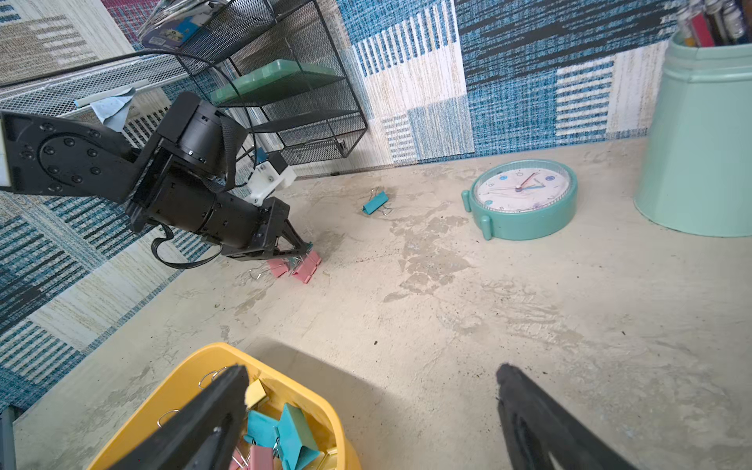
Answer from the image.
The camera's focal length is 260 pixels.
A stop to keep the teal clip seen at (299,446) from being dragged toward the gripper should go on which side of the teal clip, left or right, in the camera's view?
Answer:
right
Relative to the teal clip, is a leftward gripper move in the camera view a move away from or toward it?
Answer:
toward
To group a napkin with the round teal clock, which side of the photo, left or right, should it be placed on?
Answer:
right
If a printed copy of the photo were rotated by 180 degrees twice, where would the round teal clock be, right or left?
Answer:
right
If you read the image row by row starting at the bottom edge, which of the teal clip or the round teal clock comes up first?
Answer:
the teal clip
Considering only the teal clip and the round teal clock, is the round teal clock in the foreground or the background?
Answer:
the background
